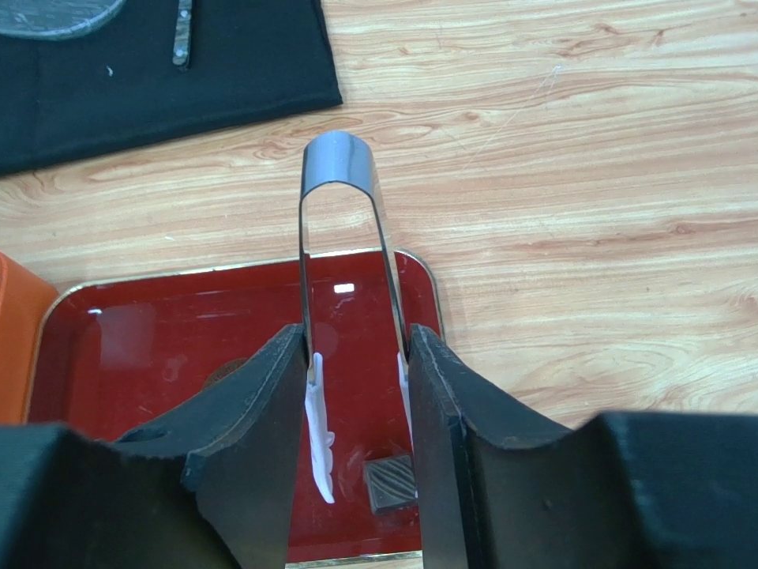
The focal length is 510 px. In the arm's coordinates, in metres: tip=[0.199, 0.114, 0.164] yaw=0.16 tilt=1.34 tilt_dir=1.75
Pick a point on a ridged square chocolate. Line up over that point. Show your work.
Ridged square chocolate: pixel (391, 483)
Going straight down, the gripper lands at: (379, 431)
Error right in the image ≈ 0.007 m
Error up in the image ≈ -0.028 m
Image right, in the arm's axes = (cos(yaw), sin(yaw)) = (cos(0.16), sin(0.16)) = (0.987, 0.159)
Image up, in the arm's axes = (-sin(yaw), cos(yaw)) = (-0.159, 0.987)
Move = error right × image right + error up × image up = 0.007 × (0.987, 0.159) + (-0.028) × (-0.159, 0.987) = (0.011, -0.027) m
Goal = tip + move = (0.199, 0.114) + (0.011, -0.027) = (0.210, 0.087) m
Distance to move = √(0.011² + (-0.027)²) = 0.029 m
Already lined up (within 0.02 m)? 0.029 ≥ 0.02, so no
